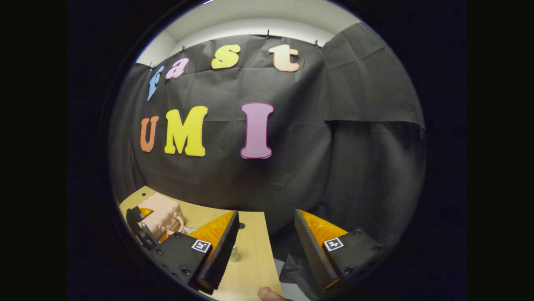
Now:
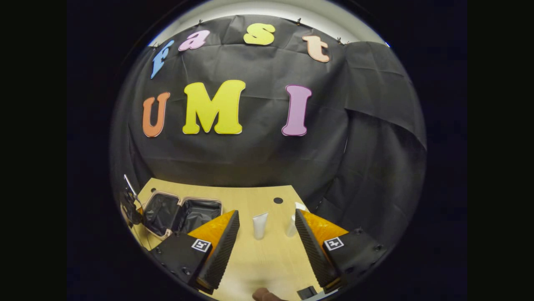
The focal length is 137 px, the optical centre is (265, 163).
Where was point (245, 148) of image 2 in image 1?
[208, 170]
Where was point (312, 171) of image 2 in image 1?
[287, 197]
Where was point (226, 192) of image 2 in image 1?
[196, 210]
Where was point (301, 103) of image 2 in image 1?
[261, 121]
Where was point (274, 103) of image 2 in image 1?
[233, 125]
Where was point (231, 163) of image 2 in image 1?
[199, 184]
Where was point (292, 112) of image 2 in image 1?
[250, 133]
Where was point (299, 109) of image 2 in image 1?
[259, 129]
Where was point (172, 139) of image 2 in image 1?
[159, 156]
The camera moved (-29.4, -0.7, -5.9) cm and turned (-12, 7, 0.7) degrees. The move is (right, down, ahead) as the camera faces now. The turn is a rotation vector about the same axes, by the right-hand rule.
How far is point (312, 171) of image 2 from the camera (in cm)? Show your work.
Same point in image 1: (287, 197)
Lens distortion: too large to triangulate
Depth by eye ≈ 92.7 cm
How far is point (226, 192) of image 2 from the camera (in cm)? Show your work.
Same point in image 1: (196, 210)
Lens distortion: too large to triangulate
Depth by eye ≈ 79.8 cm
